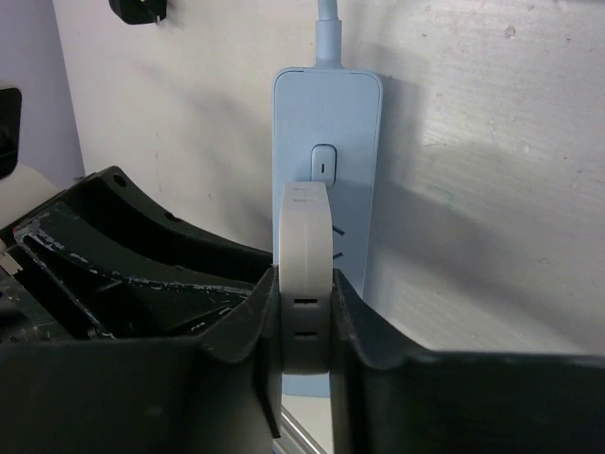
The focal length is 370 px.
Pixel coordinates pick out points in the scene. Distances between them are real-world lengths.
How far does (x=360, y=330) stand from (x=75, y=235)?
13.0cm

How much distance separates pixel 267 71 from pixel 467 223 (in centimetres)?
13.9

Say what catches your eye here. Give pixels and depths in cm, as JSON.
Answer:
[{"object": "white plug", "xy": [307, 246], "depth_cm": 12.0}]

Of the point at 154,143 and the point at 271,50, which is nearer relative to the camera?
the point at 271,50

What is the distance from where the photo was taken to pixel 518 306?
0.149 metres

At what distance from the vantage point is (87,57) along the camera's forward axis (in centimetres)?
42.0

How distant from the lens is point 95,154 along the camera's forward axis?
19.80 inches

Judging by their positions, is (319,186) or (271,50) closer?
(319,186)

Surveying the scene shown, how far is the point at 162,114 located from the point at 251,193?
134 millimetres

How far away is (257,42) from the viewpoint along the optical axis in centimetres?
21.3

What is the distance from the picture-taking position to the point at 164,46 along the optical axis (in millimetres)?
289

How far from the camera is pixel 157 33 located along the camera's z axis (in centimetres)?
29.1

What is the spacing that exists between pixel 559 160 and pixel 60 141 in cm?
64.3

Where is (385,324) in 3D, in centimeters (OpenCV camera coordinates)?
(1.8, 2.2, 9.0)

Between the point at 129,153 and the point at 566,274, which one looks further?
the point at 129,153

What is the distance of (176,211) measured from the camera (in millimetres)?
359

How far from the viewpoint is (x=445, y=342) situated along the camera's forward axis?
0.583 ft

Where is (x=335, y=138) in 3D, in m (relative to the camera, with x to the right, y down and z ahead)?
(0.010, -0.037, 0.146)
